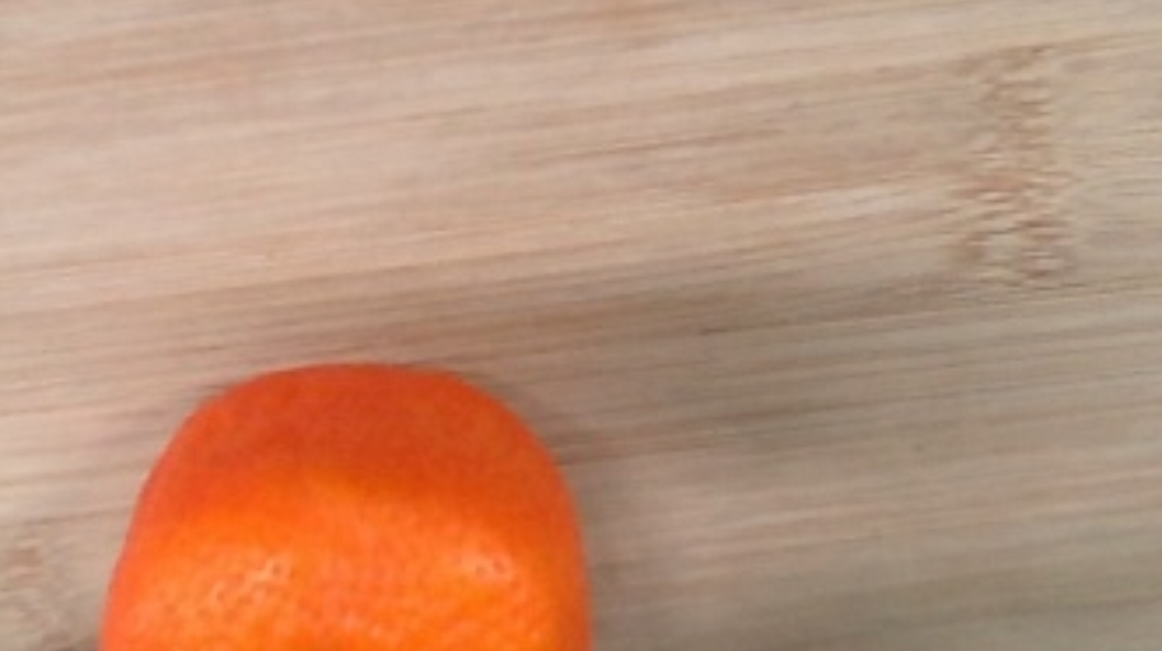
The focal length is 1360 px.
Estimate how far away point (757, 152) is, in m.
0.202
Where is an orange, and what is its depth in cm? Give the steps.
Position in the image: (344, 645)
Edges: (103, 633), (589, 633)
Apparent size = 589 - 103 = 486 px
True size ≈ 6.2 cm
Distance = focal length * true size / apparent size = 1360 * 6.2 / 486 = 17.3 cm
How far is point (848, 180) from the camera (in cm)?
20.3
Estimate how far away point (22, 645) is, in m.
0.218
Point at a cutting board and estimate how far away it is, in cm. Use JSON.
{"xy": [887, 183], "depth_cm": 20.3}
